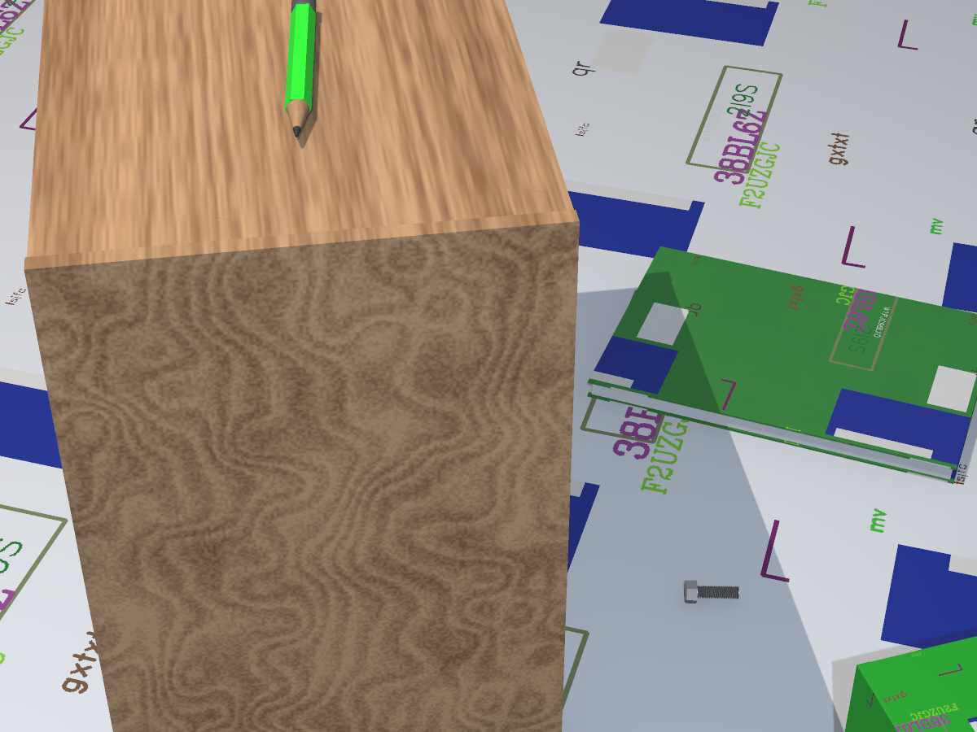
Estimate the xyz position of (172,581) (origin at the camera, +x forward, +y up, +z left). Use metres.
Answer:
(0.689, -0.079, 0.115)

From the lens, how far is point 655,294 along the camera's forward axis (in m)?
1.019

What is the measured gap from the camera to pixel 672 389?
0.957 m

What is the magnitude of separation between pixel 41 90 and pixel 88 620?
271mm

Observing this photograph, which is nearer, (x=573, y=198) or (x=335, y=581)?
(x=335, y=581)

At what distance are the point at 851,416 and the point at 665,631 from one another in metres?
0.170

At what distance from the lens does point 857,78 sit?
3.991ft

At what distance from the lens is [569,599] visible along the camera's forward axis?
857 mm

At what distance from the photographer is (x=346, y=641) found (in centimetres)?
72.2

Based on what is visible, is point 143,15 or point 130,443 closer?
point 130,443

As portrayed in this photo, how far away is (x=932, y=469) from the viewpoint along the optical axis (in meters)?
0.917

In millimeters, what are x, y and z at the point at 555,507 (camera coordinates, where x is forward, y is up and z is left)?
(694, -52, -25)

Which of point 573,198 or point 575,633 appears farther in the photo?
point 573,198

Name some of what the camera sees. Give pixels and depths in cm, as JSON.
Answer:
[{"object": "pencil", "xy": [300, 63], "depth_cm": 67.8}]

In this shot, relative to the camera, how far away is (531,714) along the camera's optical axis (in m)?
0.765

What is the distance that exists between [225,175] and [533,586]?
0.200 metres

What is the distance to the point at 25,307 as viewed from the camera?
3.372 ft

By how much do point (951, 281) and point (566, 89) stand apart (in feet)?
0.961
